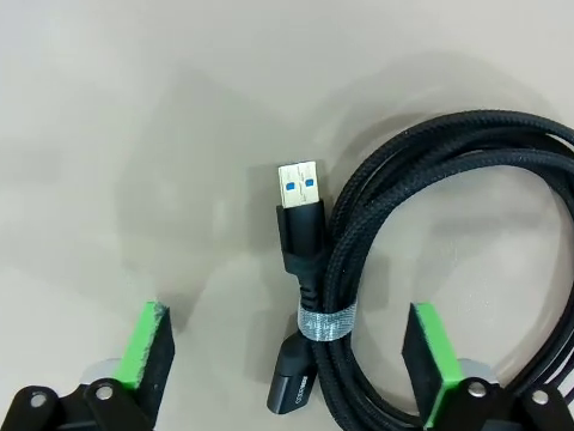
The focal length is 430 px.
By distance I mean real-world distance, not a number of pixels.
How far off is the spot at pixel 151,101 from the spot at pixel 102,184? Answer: 3.2 cm
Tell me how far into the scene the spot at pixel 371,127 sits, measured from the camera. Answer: 13.2 cm
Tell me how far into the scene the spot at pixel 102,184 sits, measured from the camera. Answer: 13.0 cm
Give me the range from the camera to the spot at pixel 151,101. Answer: 12.3 cm
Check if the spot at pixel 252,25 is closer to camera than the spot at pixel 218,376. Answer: Yep
